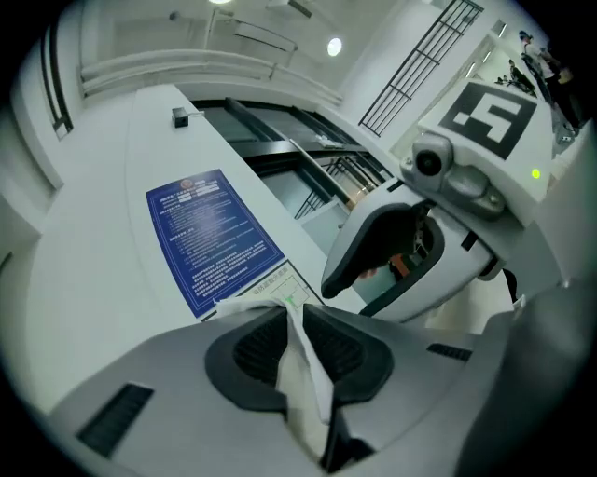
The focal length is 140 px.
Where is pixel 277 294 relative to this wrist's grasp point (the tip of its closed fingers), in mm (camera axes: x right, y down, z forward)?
(-63, 113, 270)

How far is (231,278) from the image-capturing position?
1.154 ft

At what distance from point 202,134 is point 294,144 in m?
1.079

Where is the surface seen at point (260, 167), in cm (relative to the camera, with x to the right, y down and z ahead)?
(-33.0, -62.9, 119.2)

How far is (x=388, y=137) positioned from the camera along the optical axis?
11.410ft

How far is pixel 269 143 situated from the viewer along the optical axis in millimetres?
1256

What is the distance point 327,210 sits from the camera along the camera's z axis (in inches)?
50.55

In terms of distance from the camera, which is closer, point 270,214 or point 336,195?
point 270,214

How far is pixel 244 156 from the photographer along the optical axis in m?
1.008

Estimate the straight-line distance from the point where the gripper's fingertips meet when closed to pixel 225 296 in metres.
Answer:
0.304

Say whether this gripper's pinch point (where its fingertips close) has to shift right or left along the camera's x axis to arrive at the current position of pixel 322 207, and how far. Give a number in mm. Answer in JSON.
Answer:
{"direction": "right", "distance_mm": 224}

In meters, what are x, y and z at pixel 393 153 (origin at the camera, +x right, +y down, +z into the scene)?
(3.121, -2.700, 3.683)

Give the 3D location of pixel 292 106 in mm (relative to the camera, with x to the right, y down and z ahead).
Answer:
(-114, -3262, 2813)

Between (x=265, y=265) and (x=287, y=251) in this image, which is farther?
(x=287, y=251)

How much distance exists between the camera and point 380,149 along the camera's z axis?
2934mm

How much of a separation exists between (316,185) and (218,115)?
2.072 m

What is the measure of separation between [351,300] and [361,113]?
18.325 feet

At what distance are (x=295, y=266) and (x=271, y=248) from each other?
96 mm

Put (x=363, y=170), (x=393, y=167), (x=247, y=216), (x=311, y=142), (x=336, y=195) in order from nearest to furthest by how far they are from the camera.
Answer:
(x=247, y=216), (x=336, y=195), (x=311, y=142), (x=363, y=170), (x=393, y=167)

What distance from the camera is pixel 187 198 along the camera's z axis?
1.310 feet

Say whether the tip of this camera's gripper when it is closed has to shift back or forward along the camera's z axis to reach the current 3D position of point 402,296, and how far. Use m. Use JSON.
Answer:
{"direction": "back", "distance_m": 0.043}

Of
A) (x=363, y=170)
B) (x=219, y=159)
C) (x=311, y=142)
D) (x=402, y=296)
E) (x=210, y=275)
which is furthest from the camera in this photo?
(x=363, y=170)

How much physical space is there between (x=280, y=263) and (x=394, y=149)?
17.546 feet

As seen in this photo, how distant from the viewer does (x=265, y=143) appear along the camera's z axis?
1.219 metres

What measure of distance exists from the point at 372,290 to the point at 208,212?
3.892 feet

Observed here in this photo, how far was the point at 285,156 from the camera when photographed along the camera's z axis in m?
1.339

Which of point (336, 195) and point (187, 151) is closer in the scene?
point (187, 151)
